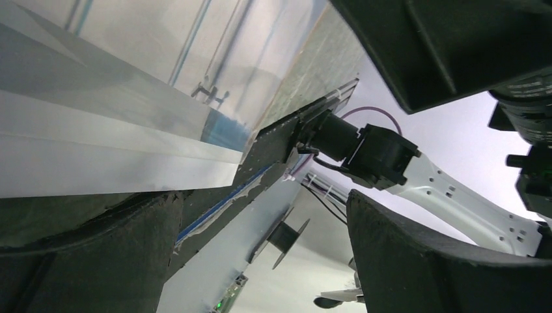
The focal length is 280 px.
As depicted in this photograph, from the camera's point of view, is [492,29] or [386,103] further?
[386,103]

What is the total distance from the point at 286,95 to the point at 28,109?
0.21 meters

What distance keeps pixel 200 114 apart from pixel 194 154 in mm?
29

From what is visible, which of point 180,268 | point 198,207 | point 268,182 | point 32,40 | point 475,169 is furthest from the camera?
point 475,169

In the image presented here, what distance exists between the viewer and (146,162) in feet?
0.43

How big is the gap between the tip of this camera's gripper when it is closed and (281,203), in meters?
0.54

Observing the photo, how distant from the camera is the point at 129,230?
0.09 m

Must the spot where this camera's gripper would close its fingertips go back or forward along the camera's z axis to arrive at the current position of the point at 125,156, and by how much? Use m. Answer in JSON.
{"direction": "back", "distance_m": 0.033}

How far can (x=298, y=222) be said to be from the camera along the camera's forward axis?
1014mm

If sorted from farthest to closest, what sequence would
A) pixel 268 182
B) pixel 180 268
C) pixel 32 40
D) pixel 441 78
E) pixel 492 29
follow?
pixel 268 182
pixel 180 268
pixel 441 78
pixel 492 29
pixel 32 40

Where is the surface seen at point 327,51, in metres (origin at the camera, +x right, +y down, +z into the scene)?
(0.057, -0.117, 0.306)

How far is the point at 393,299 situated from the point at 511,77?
0.10m

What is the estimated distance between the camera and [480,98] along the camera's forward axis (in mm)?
576

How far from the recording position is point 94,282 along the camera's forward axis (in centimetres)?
7.6

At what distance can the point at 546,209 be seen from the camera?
206 millimetres

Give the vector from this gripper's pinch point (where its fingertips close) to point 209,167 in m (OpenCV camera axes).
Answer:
(-0.039, -0.011, 0.044)

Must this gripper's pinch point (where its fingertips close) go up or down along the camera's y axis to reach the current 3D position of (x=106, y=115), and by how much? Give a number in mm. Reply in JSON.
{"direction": "up", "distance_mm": 32}

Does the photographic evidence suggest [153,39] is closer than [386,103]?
Yes

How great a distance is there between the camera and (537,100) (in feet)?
0.51

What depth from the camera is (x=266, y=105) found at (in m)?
0.22

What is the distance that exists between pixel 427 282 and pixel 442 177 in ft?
1.24

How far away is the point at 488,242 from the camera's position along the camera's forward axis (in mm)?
371

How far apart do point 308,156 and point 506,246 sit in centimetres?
36.3

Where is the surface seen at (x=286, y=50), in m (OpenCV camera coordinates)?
(0.008, -0.075, 0.196)

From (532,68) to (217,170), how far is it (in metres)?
0.18

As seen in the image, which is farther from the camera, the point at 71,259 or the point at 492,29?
the point at 492,29

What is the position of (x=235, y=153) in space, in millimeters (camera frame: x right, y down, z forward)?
(-31, -4, 222)
